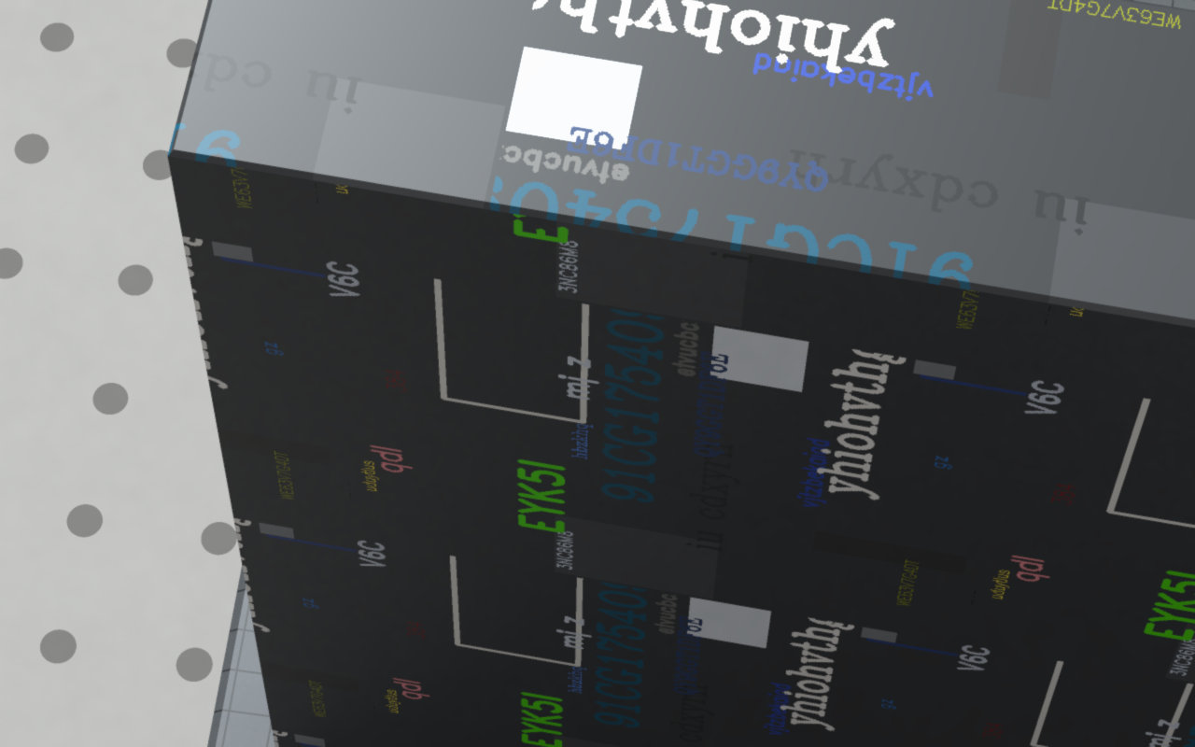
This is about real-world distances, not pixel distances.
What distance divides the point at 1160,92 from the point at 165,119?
48.84 inches

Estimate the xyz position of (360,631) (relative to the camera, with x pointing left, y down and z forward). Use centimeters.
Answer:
(4.3, 4.7, 71.0)

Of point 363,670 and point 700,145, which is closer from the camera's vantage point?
point 700,145

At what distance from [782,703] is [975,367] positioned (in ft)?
0.492

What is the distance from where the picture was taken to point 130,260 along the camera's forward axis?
1736 mm

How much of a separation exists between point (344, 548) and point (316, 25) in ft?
0.453

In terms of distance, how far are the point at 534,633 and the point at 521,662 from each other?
0.016 m

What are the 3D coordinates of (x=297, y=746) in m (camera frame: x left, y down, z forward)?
(0.060, 0.074, 0.773)

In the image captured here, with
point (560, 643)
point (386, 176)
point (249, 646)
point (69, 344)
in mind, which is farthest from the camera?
point (69, 344)

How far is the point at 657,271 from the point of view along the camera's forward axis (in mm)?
559

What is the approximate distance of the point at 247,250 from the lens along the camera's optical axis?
0.577 m

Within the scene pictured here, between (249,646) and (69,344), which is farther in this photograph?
(69,344)

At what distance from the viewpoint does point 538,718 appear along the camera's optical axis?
28.89 inches

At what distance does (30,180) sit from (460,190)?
1.225m

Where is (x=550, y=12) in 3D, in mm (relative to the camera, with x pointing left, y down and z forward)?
(7, -52, 564)

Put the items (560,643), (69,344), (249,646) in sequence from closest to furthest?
(560,643), (249,646), (69,344)

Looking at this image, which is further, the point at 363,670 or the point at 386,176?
the point at 363,670

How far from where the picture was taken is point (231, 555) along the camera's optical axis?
167.5cm

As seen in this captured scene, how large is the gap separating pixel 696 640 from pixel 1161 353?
0.153 meters

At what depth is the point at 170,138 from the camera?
1.763m

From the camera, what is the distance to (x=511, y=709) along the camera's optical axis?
73.2 centimetres

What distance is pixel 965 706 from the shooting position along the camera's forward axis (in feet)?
2.260

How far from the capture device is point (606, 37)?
0.563 m
